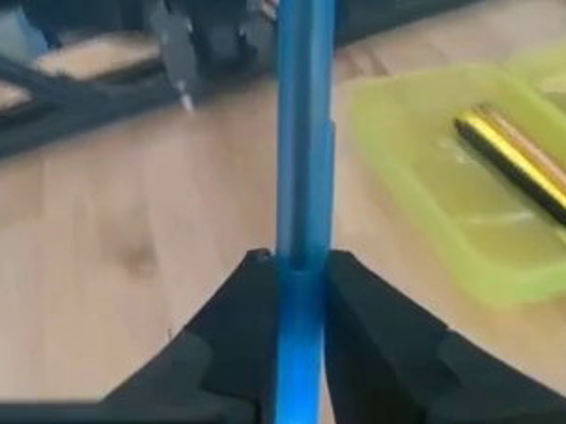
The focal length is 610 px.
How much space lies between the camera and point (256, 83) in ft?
2.029

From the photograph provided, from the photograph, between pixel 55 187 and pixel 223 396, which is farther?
pixel 55 187

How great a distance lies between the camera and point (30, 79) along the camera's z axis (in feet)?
1.848

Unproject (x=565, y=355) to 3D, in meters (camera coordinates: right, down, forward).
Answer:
(0.165, 0.084, 0.370)

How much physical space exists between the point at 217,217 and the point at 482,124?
0.229m

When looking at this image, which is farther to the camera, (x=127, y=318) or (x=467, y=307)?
(x=127, y=318)

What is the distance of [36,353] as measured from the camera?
429 mm

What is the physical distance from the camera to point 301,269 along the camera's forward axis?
0.336 feet

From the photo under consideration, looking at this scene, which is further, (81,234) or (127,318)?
(81,234)

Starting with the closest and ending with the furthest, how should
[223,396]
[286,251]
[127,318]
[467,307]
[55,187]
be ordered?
[223,396], [286,251], [467,307], [127,318], [55,187]

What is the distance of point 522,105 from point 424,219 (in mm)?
142

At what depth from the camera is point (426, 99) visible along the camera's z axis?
0.524 metres

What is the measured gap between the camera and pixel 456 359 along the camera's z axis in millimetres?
69

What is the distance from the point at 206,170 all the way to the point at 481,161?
0.229 metres

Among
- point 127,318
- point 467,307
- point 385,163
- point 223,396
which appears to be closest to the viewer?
point 223,396

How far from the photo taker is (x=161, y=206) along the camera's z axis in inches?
20.23

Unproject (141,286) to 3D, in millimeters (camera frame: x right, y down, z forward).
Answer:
(-107, 56, 456)

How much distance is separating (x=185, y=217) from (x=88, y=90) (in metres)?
0.195

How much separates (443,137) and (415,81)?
52mm

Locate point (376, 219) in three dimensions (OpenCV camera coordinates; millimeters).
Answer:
(70, 5, 466)

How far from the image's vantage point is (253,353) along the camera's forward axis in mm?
70

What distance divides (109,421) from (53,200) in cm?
54.7

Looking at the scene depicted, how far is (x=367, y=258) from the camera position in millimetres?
442
